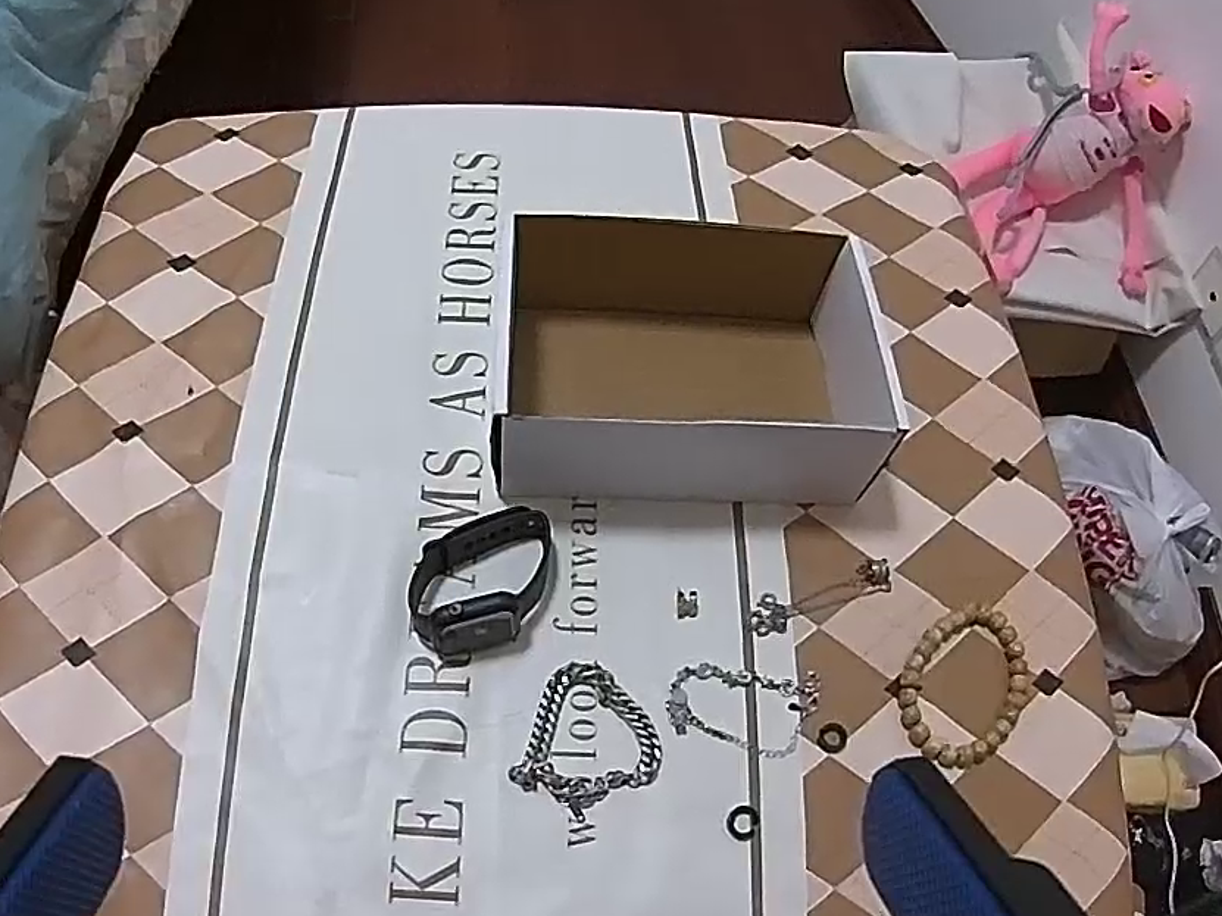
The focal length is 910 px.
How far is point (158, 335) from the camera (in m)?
0.481
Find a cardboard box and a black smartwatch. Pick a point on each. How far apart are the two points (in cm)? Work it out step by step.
Cardboard box: pixel (663, 355), depth ≈ 46.9 cm
Black smartwatch: pixel (491, 619), depth ≈ 37.4 cm
Gap in the image plane ≈ 15.7 cm
Depth gap = 46.9 - 37.4 = 9.5 cm
Distance = √(gap in the image plane² + depth gap²) = √(15.7² + 9.5²) = 18.4 cm
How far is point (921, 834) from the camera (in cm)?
9.4
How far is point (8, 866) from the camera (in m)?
0.082
